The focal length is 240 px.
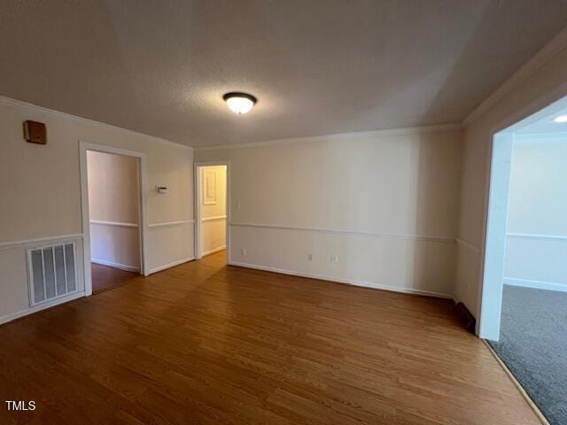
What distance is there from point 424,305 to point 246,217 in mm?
3242

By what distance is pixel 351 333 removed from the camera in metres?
2.48

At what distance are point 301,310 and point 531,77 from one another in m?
3.03

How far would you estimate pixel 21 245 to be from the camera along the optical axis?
2693 millimetres

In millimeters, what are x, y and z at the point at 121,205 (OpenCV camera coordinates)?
(-2999, -123, 4367)

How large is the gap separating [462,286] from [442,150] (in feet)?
5.99

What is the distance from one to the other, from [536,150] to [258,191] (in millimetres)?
4521

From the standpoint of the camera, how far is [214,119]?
3172 millimetres

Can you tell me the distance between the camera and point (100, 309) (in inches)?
115

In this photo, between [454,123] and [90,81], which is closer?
[90,81]

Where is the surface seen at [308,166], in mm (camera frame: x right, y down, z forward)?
(438, -806, 4082)

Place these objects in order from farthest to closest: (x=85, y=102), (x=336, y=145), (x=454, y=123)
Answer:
(x=336, y=145) → (x=454, y=123) → (x=85, y=102)

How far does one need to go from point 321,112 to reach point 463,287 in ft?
9.26

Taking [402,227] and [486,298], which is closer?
[486,298]

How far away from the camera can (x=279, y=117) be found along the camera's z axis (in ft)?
10.0

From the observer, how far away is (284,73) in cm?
194

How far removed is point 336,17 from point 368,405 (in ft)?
8.06

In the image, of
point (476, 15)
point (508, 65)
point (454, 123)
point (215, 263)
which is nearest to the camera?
point (476, 15)

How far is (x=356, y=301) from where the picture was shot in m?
3.25

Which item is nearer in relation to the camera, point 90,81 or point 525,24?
point 525,24

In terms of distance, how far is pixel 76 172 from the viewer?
3143 mm

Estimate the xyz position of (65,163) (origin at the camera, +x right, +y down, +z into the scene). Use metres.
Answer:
(-2.81, -0.63, 3.03)

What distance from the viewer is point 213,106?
106 inches
